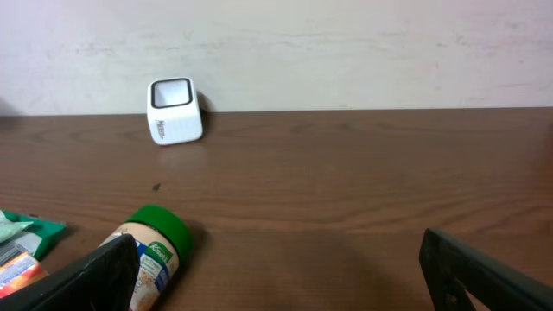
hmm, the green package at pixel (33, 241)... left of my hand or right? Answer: left
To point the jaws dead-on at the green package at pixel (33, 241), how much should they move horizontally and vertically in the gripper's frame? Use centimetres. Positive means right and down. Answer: [-25.9, 13.7]
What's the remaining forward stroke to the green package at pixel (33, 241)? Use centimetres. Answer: 15.8
